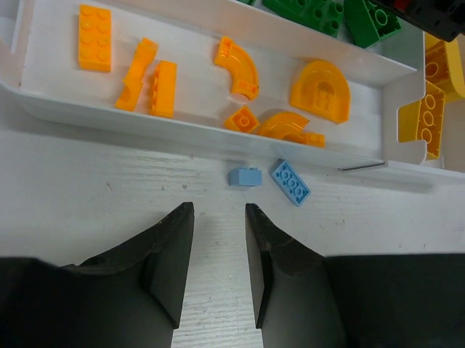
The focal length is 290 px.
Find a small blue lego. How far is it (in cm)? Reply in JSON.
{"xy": [241, 177], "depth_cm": 17.5}
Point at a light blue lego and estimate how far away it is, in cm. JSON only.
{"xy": [285, 175], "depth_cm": 20.3}
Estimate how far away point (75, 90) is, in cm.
15.4
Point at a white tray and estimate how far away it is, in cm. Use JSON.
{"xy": [42, 75], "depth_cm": 14.8}
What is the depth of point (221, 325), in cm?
17.7
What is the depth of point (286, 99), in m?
0.208
